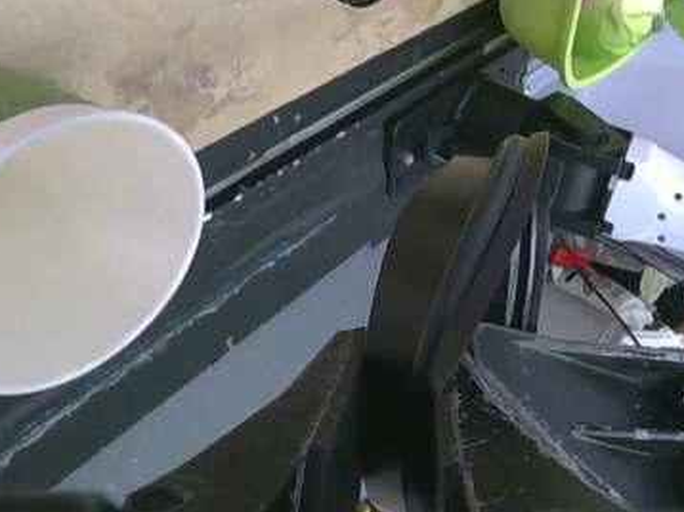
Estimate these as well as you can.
> Compute the norm of the vector from the surface at (x=314, y=172) to the surface at (x=10, y=192). Round it. Write numbers in words.
nine inches
> Compute the norm of the vector from the surface at (x=144, y=465) to the surface at (x=413, y=50). Round it. Write numbers in words.
thirteen inches
> Compute the norm of the vector from the surface at (x=228, y=174) to the surface at (x=507, y=90). Round it. Write numbers in words.
ten inches
> Say whether the surface at (x=507, y=90) sits closer to the lens than the surface at (x=10, y=192) does.
no
